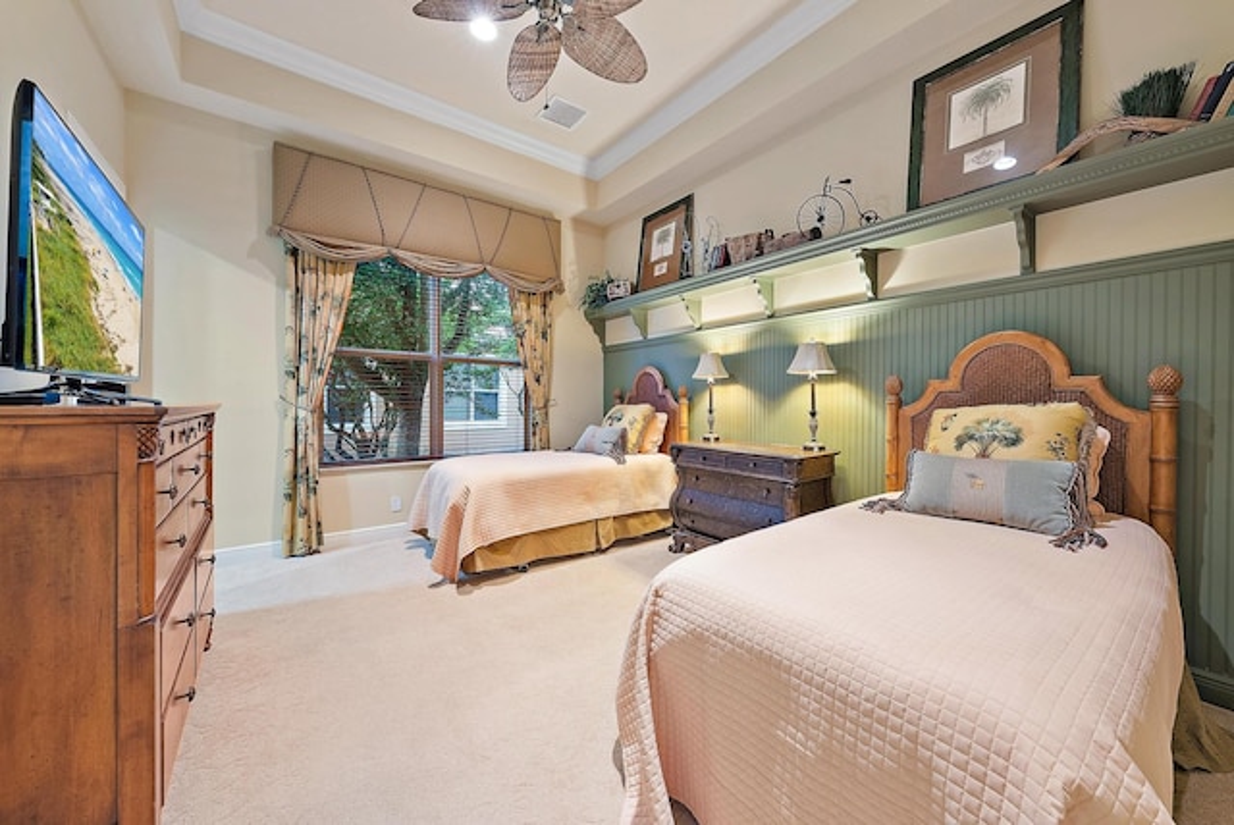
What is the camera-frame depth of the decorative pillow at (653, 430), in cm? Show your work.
Opposite edges: (659, 412), (648, 454)
Actual span across the view: about 37.7 cm
Apparent span = sqrt((659 - 648)^2 + (454 - 412)^2) = 43 px
Focal length: about 490 px
Distance from the camera = focal length * actual span / apparent span = 490 * 37.7 / 43 = 429.6 cm
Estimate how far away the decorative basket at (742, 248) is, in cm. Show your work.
Opposite edges: (727, 251), (763, 243)
Actual span across the view: about 26.7 cm
Apparent span = sqrt((763 - 727)^2 + (251 - 243)^2) = 37 px
Distance from the camera = focal length * actual span / apparent span = 490 * 26.7 / 37 = 353.6 cm
